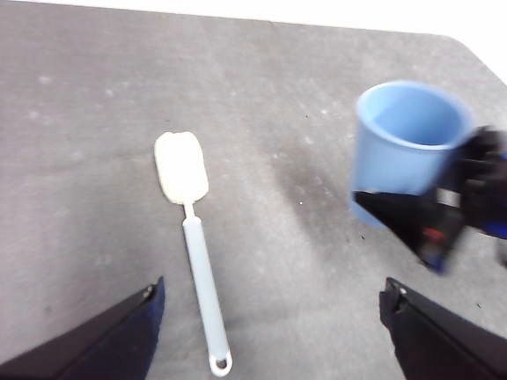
If the image were rotated 180 degrees in its own plane, which side of the cup seen at (413,127) would the brush handle seen at (216,334) be on, right or left? Return JSON.
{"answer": "right"}
Counting items across the picture from one side, which side, left or right, should you count from for the brush handle seen at (216,334) to be counted after the cup seen at (413,127)? Return JSON.
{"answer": "right"}
If the photo were rotated 90 degrees clockwise, which would be further right: the cup seen at (413,127) or the brush handle seen at (216,334)? Return JSON.
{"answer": "the cup"}
Sweeping upward from the bottom border of the picture, would the brush handle seen at (216,334) be reached before the cup seen at (413,127)? Return JSON.
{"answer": "yes"}
